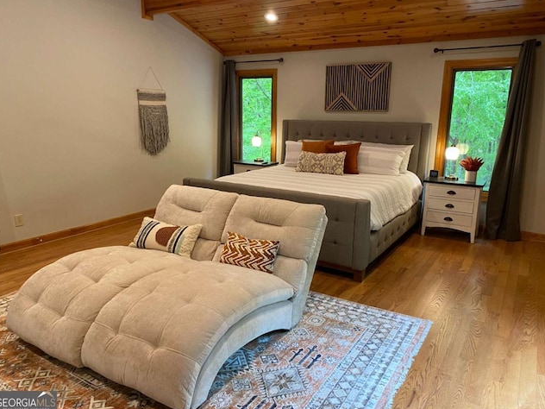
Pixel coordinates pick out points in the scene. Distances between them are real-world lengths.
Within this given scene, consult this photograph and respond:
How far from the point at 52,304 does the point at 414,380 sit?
6.42ft

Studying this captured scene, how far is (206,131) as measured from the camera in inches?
247

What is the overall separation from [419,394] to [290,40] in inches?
186

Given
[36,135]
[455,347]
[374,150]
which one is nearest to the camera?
[455,347]

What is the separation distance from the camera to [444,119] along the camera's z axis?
4.87m

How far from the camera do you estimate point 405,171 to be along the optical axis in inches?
193

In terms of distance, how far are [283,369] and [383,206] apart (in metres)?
2.03

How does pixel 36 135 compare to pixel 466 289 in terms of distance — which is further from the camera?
pixel 36 135

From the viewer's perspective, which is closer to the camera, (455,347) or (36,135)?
(455,347)

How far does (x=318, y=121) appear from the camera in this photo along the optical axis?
5.56 metres

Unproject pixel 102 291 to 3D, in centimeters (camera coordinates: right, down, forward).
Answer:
(-90, 46, 214)

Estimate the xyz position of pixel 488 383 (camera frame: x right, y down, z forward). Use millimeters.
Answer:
(1114, 923, 2102)

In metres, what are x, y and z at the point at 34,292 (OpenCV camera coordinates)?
(-1.34, 0.49, 2.29)

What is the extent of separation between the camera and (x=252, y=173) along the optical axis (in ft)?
15.4

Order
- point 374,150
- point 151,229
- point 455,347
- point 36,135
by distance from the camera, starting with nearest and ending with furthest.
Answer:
point 455,347, point 151,229, point 36,135, point 374,150

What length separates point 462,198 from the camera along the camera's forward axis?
4.42 m

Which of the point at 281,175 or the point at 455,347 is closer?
the point at 455,347

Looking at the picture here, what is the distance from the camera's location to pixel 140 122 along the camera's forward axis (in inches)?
200

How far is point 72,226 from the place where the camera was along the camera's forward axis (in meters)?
4.48

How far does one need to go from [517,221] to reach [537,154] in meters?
0.76

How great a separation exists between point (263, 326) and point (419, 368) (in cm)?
88

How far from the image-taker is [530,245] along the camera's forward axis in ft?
14.4

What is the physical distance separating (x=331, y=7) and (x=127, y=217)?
3.46 m
